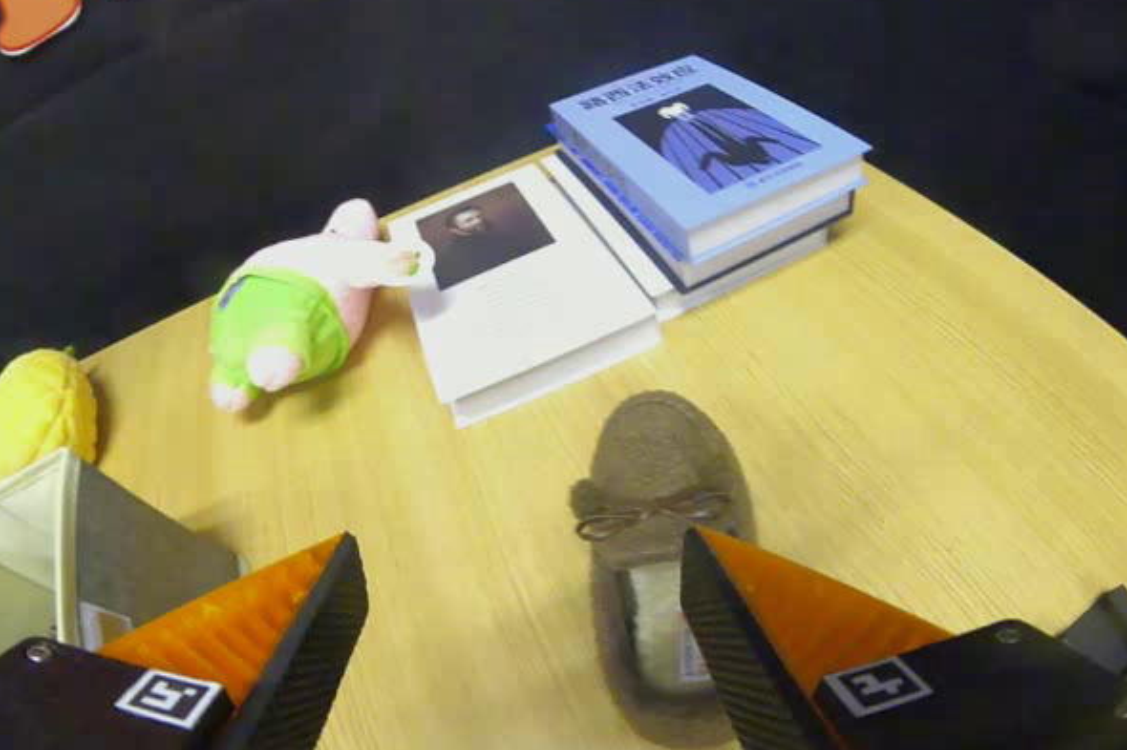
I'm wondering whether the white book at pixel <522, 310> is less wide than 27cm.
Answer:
Yes
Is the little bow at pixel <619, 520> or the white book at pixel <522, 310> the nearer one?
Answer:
Comparing the little bow at pixel <619, 520> with the white book at pixel <522, 310>, the nearer to the camera is the little bow.
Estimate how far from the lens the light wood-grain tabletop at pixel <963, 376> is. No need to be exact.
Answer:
Along the camera's viewing axis, the light wood-grain tabletop at pixel <963, 376> is 33cm out.
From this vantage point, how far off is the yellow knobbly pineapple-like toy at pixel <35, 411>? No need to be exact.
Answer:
The camera depth at the yellow knobbly pineapple-like toy at pixel <35, 411> is 44cm.
